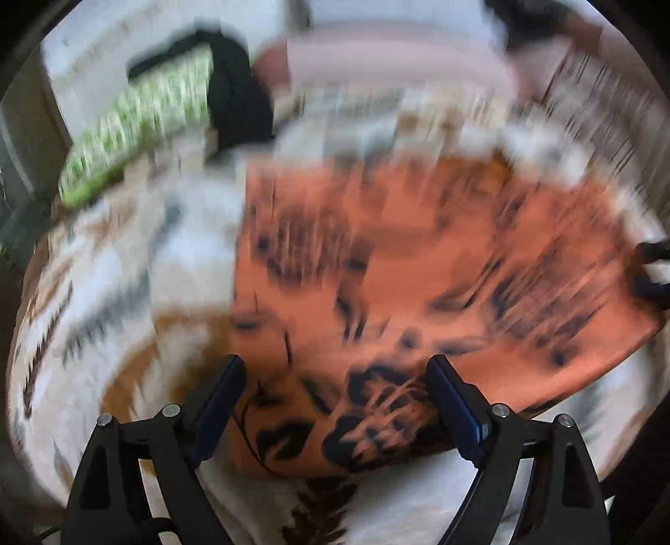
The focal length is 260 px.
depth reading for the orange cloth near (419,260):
14.9 centimetres
